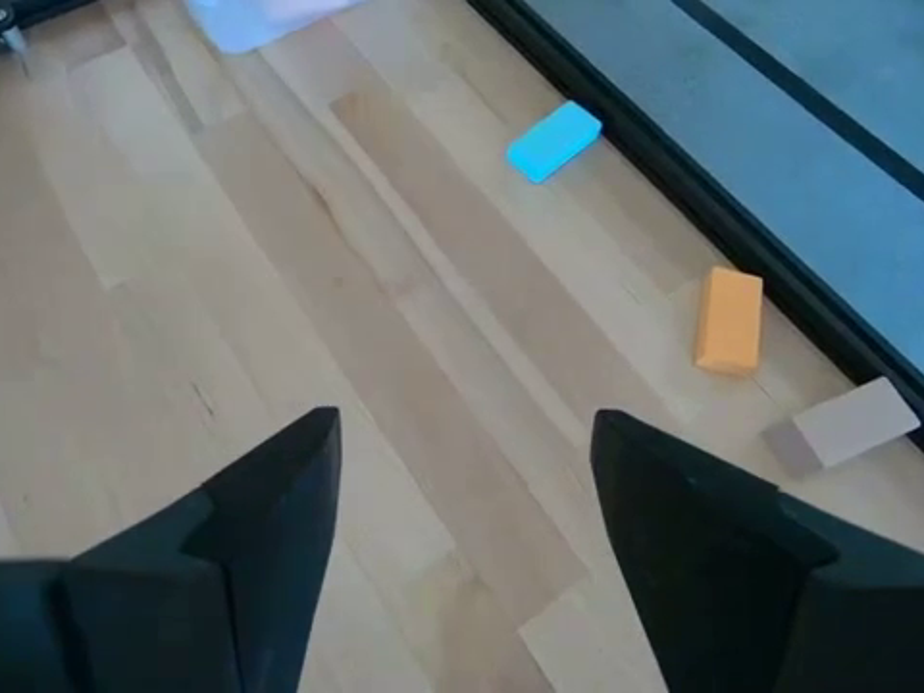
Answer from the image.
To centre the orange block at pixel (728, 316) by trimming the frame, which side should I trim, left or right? left
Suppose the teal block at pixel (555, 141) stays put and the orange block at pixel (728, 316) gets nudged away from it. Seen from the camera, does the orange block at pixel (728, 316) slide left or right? right
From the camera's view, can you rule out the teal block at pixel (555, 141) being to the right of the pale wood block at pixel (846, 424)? yes
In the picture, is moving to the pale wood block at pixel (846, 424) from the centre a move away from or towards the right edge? towards
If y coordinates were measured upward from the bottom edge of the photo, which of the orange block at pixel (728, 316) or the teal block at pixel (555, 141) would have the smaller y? the orange block
